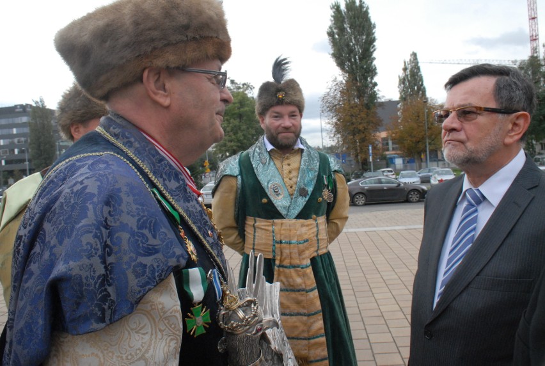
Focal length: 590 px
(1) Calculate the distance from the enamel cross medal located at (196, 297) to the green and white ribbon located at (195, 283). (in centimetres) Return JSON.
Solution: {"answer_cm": 1.8}
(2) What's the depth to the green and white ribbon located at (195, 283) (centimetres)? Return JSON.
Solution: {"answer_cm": 79.6}
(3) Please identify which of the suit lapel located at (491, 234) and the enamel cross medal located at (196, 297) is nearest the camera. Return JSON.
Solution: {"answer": "enamel cross medal"}
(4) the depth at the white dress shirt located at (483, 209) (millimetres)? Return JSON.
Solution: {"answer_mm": 1109}
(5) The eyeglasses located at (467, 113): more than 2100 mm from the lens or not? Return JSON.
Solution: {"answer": false}
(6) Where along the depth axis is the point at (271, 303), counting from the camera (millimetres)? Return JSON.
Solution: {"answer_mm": 972}
